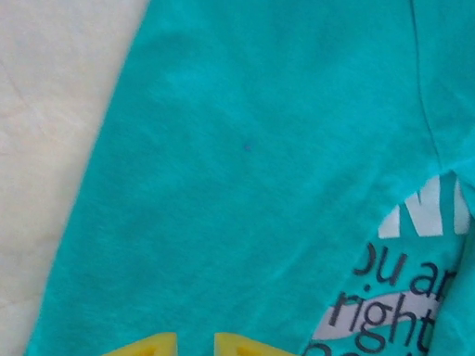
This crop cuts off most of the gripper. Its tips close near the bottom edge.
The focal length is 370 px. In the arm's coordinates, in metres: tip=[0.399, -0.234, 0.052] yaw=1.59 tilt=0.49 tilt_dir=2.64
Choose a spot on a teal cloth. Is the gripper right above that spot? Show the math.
Teal cloth: at (274, 120)
Where the gripper would land: (177, 323)
Error right in the picture: about 0.032 m
Error up in the picture: about 0.065 m
Picture right, in the arm's axes = (cos(yaw), sin(yaw)) = (cos(1.59), sin(1.59)) = (-0.019, 1.000)
Picture up, in the arm's axes = (-sin(yaw), cos(yaw)) = (-1.000, -0.019)
Move = error right * picture right + error up * picture up = 0.032 * (-0.019, 1.000) + 0.065 * (-1.000, -0.019) = (-0.066, 0.031) m
Goal = tip + move = (0.399, -0.234) + (-0.066, 0.031) = (0.333, -0.203) m
Length of the move = sqrt((-0.066)^2 + 0.031^2) = 0.073 m
Lined up (within 0.02 m)? 0.073 >= 0.02, so no
